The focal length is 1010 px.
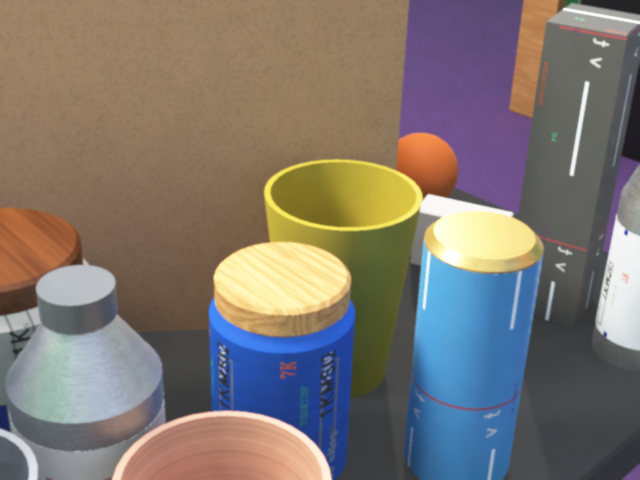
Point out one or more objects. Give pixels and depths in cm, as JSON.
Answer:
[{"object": "can", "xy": [470, 345], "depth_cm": 44.7}, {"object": "box", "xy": [577, 150], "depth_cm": 57.5}]

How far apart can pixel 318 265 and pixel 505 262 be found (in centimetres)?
8.7

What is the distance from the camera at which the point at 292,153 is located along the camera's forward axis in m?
0.56

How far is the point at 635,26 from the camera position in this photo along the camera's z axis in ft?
1.80

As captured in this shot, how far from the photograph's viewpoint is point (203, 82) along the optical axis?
535mm

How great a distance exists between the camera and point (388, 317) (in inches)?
21.20

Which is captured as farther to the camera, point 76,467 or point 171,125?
point 171,125

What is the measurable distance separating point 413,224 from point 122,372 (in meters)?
0.18

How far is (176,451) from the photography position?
40.8 cm

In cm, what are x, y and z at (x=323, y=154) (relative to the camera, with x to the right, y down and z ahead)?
(0.2, -4.8, 56.3)

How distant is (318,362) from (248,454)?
0.177 ft

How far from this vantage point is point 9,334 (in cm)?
43.0

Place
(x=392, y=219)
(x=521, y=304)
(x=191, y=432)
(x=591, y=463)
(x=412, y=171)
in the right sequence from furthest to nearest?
(x=412, y=171) → (x=392, y=219) → (x=591, y=463) → (x=521, y=304) → (x=191, y=432)

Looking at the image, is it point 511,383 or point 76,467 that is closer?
point 76,467

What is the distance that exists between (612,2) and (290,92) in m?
2.69

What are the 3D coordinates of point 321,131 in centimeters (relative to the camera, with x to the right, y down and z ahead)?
(0.1, -6.0, 55.6)

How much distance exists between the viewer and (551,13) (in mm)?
3209

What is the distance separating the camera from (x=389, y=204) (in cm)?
55.7
